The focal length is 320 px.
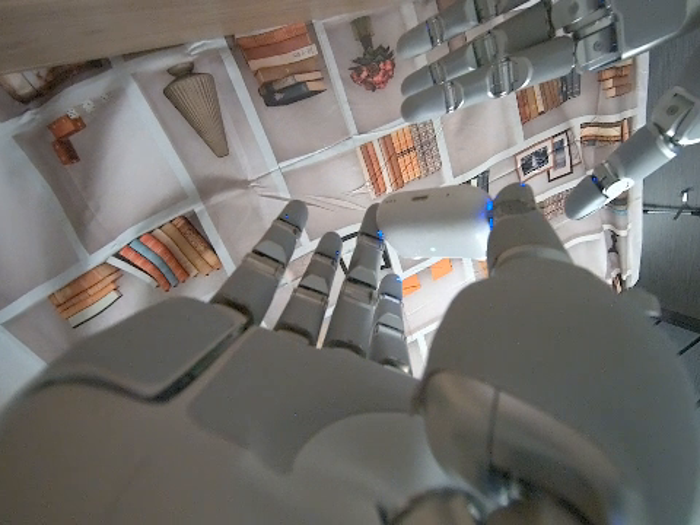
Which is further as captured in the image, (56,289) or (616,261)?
(616,261)

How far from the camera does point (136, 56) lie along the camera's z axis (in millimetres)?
520

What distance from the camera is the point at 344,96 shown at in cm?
62.9

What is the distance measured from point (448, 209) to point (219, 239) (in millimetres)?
555

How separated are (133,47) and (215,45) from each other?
0.11 meters

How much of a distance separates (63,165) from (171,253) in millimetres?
184

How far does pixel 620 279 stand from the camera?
1.00m

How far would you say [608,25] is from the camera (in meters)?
0.15

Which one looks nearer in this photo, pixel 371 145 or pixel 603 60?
pixel 603 60

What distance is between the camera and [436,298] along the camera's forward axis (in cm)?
80.2

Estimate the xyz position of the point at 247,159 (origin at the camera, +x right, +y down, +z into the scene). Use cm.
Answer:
(-18.4, -17.2, 61.3)

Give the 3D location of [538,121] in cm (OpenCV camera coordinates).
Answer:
(46.3, -31.7, 77.1)

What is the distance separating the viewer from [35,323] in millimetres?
583

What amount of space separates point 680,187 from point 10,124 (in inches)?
99.43

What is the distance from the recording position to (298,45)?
1.925ft

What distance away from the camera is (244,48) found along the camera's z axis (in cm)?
56.2

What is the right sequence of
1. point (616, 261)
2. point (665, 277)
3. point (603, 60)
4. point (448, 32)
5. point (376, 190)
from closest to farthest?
point (603, 60) < point (448, 32) < point (376, 190) < point (616, 261) < point (665, 277)

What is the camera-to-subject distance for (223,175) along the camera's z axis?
2.007 ft

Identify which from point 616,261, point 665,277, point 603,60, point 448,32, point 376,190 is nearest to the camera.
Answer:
point 603,60

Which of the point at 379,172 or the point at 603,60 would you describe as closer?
the point at 603,60

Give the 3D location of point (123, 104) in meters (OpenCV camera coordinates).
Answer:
(-0.342, -0.221, 0.530)

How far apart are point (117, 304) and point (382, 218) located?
626 millimetres

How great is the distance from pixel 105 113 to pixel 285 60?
0.29 metres
